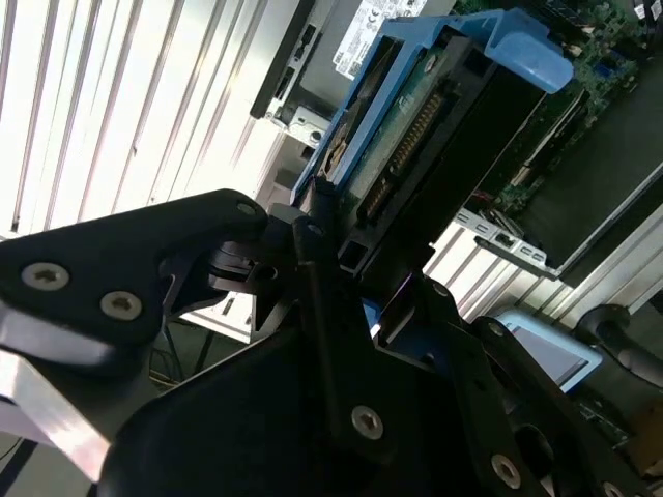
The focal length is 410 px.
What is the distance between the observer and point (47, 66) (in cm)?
47.3

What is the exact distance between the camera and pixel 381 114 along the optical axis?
156 millimetres

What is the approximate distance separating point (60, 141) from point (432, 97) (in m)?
0.553

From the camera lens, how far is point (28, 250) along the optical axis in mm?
69

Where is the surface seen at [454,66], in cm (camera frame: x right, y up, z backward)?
(3.4, 4.9, -11.0)

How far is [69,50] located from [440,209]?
52.1 centimetres

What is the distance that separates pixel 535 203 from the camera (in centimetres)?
52.4

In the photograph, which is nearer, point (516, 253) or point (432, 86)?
point (432, 86)

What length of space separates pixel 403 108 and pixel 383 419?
0.342 ft

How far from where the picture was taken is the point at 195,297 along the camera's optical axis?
102mm

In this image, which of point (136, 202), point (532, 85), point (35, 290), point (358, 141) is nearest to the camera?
point (35, 290)

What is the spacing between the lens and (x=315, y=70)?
1.079 feet

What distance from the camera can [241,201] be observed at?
11.2 centimetres

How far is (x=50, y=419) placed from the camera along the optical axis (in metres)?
0.064

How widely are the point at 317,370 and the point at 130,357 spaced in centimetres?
3.1

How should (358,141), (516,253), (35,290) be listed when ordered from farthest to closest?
(516,253)
(358,141)
(35,290)

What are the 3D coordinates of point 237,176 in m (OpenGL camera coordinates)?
(-0.120, 0.092, -0.540)

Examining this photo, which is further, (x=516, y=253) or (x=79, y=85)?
(x=79, y=85)

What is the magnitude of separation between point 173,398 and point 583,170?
1.702ft

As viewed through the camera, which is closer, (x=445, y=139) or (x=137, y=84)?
(x=445, y=139)

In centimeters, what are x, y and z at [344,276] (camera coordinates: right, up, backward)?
(0.4, -0.7, -9.9)

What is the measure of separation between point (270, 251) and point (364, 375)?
0.160 ft

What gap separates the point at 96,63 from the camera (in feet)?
1.547
